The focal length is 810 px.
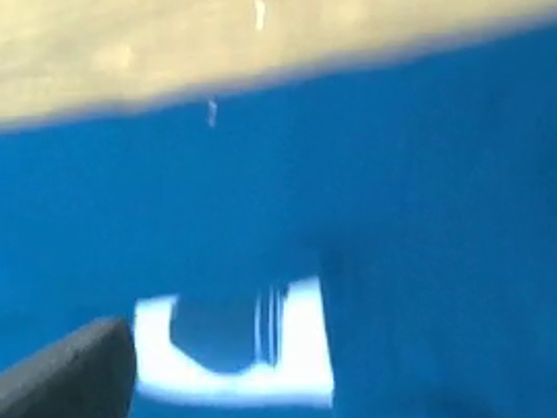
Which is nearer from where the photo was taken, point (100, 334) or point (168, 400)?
point (100, 334)

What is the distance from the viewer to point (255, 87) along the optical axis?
50.2 centimetres

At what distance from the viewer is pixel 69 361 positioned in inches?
4.45

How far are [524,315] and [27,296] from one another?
33.1cm

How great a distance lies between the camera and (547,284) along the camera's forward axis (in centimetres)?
39.8

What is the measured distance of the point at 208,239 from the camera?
49.5 centimetres

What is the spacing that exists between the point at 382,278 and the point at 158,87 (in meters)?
0.202

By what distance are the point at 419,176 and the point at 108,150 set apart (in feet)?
0.700

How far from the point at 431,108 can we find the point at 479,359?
141 millimetres

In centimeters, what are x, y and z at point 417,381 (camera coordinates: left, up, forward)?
(-7.3, -9.2, 41.4)

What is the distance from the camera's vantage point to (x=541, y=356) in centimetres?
39.2

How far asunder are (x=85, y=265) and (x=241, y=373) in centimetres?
13.7

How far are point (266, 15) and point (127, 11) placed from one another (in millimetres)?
105

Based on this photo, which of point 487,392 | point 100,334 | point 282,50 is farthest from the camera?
point 282,50

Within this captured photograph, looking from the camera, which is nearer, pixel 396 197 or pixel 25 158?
pixel 396 197

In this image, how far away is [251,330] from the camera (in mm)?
468

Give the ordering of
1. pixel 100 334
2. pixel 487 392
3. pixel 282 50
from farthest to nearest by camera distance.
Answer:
pixel 282 50 → pixel 487 392 → pixel 100 334

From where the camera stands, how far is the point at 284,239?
18.53 inches

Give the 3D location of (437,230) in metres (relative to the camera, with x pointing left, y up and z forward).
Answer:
(-0.087, -0.012, 0.430)

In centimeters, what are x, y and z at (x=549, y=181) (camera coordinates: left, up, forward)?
(-14.1, 1.5, 40.9)

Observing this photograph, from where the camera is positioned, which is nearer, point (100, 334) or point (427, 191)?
point (100, 334)

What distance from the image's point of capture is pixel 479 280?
0.414 m

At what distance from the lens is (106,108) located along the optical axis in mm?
550
